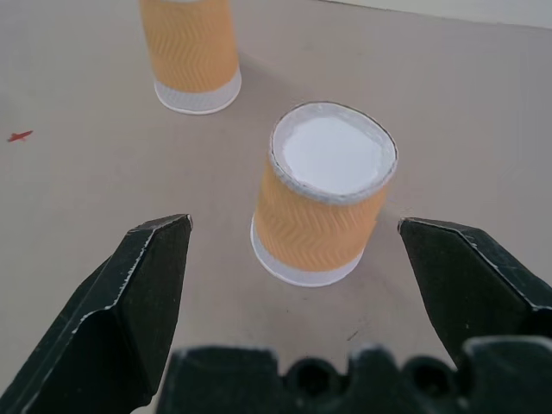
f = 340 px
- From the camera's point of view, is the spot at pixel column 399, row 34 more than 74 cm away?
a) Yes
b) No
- b
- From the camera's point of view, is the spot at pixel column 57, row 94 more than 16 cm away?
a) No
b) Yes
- b
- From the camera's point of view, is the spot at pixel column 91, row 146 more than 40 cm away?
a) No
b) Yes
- a
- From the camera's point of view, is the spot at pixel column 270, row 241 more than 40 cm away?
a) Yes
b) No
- b
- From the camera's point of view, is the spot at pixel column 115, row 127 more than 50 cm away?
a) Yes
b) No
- b
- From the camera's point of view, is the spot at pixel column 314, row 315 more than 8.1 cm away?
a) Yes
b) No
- a
